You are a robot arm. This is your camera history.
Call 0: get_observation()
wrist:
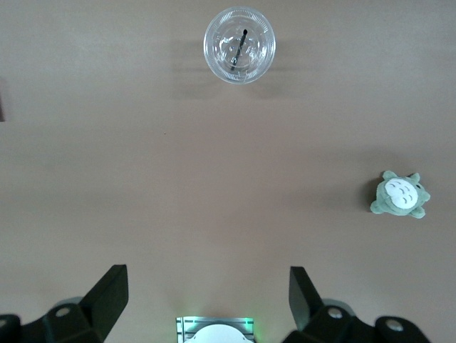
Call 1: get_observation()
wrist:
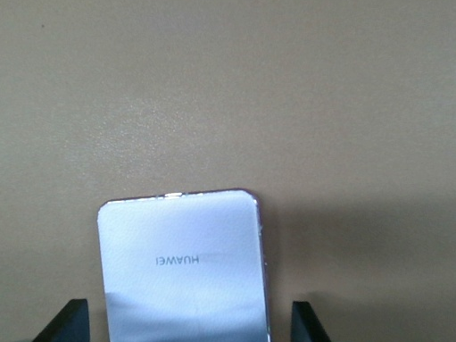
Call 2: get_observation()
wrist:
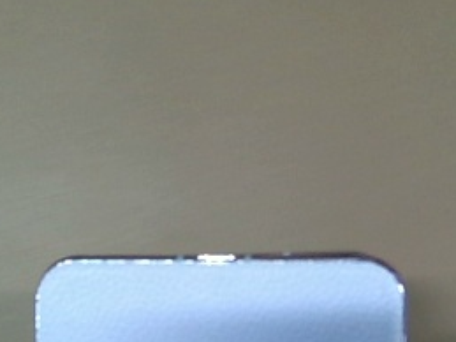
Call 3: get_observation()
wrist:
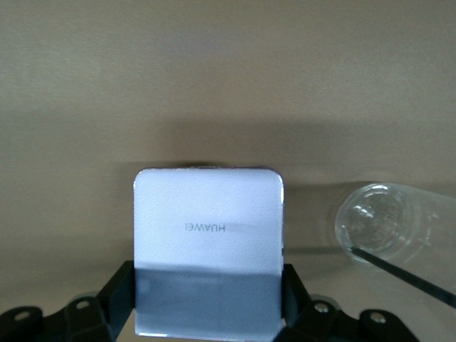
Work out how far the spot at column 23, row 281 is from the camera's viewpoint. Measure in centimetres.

Roughly 18.6 cm.

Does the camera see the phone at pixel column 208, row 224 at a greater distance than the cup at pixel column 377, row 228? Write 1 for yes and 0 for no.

0

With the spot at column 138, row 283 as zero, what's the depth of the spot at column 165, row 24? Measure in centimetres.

Roughly 2.5 cm.

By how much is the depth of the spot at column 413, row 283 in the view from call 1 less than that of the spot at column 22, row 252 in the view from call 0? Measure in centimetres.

48.0 cm.

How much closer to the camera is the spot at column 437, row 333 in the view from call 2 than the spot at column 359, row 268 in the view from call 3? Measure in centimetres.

3.2 cm.

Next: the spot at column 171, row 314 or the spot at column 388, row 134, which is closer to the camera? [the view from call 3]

The spot at column 171, row 314.

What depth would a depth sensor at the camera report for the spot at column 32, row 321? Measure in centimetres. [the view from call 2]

Roughly 19.7 cm.

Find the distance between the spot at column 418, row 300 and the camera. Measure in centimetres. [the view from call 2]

Roughly 18.6 cm.

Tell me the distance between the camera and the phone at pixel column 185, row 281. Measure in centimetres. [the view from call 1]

Roughly 15.2 cm.

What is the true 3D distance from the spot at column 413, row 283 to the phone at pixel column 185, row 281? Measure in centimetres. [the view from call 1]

Roughly 10.5 cm.

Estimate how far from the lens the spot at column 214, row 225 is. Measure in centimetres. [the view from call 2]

Roughly 19.7 cm.

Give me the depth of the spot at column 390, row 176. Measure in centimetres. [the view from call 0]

Roughly 56.4 cm.

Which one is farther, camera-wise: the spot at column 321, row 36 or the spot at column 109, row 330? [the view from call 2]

The spot at column 321, row 36.

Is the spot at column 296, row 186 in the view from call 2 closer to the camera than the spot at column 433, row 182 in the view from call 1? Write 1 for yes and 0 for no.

0

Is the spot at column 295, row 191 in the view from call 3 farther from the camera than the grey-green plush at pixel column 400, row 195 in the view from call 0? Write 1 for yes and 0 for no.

0

